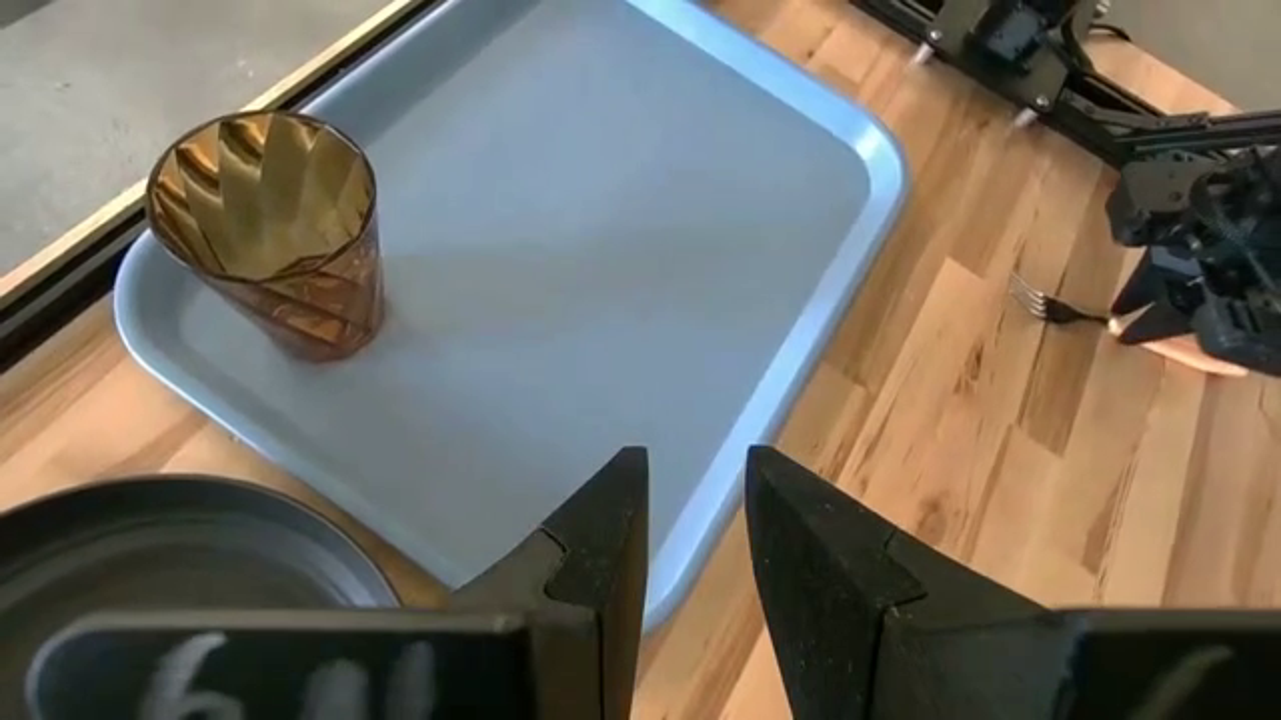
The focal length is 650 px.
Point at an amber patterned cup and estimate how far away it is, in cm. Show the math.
Pixel: (261, 183)
Endpoints: (225, 296), (354, 144)
Size in the image = sqrt((354 - 225)**2 + (296 - 144)**2) = 199 px
Physical size ~ 8.7 cm
Depth = focal length * physical size / size in the image = 650 * 8.7 / 199 = 28.4 cm
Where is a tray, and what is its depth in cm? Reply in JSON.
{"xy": [643, 191], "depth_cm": 45.8}
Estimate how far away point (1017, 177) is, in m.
0.550
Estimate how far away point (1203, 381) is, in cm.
50.3
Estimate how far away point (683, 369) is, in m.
0.411
